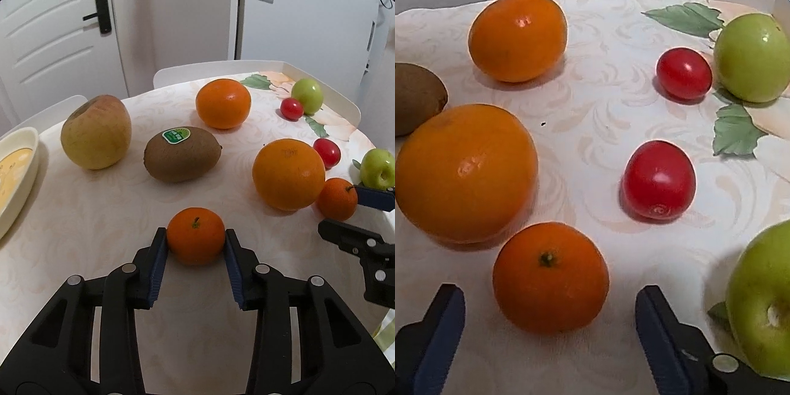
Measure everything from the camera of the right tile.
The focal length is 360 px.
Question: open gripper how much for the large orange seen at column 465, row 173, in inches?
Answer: 2.0 in

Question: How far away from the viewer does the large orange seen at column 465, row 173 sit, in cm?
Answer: 11.4 cm

